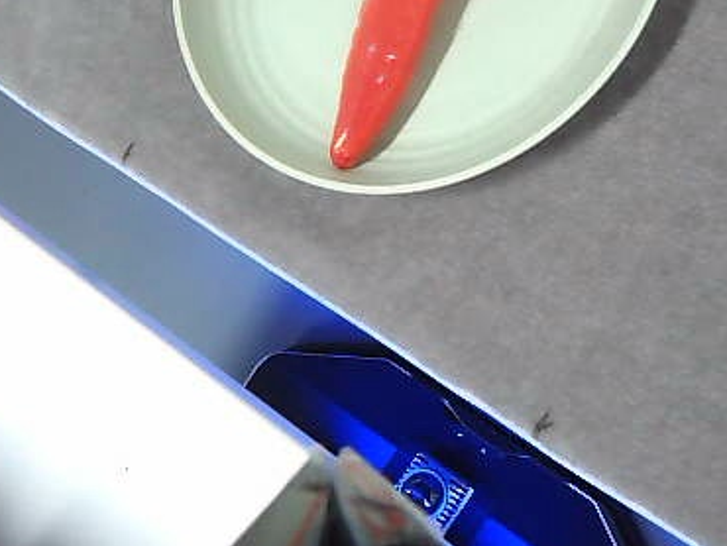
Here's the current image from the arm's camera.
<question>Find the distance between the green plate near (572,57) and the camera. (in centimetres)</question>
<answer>33.7 cm</answer>
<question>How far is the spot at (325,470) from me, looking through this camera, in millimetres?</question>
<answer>123 mm</answer>
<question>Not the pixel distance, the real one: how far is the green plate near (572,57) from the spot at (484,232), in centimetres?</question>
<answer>7.2 cm</answer>
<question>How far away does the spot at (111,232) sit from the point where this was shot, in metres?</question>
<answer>1.247 m</answer>
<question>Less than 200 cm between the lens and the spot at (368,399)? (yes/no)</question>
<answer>yes</answer>
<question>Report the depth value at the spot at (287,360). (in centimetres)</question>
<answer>102.4 cm</answer>
